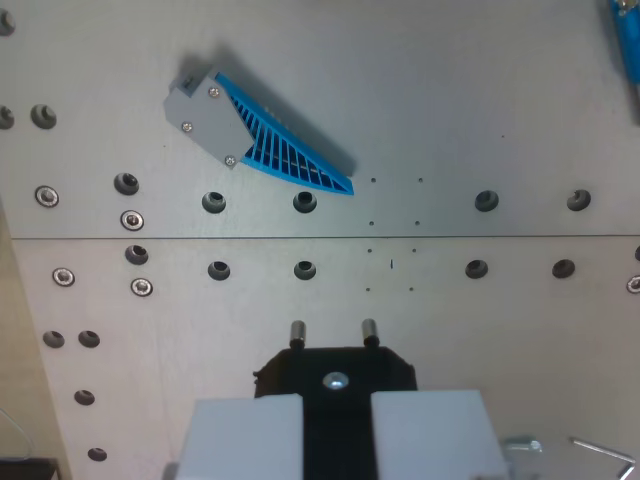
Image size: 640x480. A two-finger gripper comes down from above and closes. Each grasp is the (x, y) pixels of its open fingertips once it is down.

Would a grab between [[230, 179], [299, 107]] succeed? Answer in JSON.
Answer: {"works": true}

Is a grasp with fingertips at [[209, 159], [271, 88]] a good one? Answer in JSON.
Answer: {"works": true}

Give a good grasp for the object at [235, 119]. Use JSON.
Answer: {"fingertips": [[235, 174], [290, 110]]}

